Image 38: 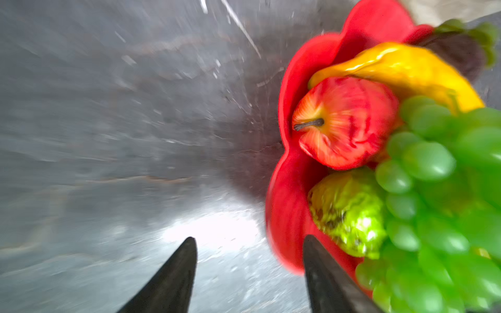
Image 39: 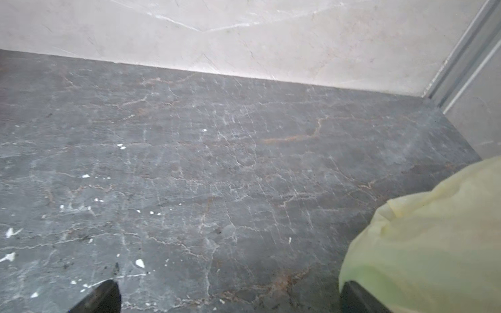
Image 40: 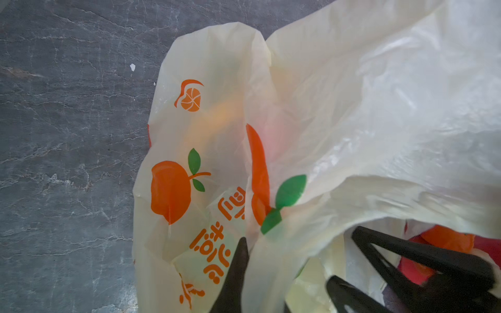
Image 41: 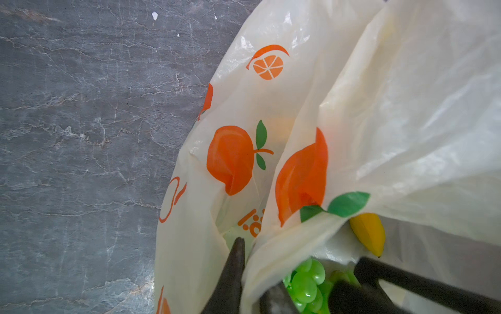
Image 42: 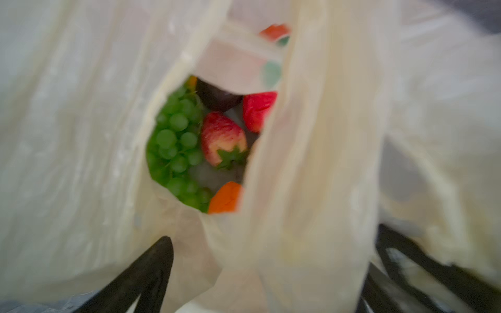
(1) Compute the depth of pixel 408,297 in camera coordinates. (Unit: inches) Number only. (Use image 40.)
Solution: 5.4
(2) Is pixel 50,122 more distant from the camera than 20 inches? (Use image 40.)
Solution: No
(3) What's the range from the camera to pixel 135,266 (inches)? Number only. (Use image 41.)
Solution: 6.1
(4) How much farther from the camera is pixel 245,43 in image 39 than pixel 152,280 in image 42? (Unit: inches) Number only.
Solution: 13.6
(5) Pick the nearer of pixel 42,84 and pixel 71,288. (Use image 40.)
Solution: pixel 71,288
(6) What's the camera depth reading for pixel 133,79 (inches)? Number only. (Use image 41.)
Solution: 7.4
